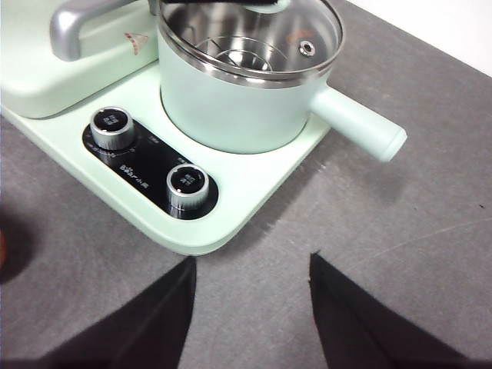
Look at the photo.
[request] Say the depth of the lid at pixel (241, 44). Use inches. Answer in a sentence.
[reply] The lid at pixel (241, 44) sits about 13.9 in away.
[request] Relative to the TCP, is the lid at pixel (241, 44) off to the right?
[reply] Nope
[request] Vertical misalignment, gripper frame, to the lid at pixel (241, 44): how much and which way, in inches? Answer in a sentence.
[reply] Jog 3.0 in up.
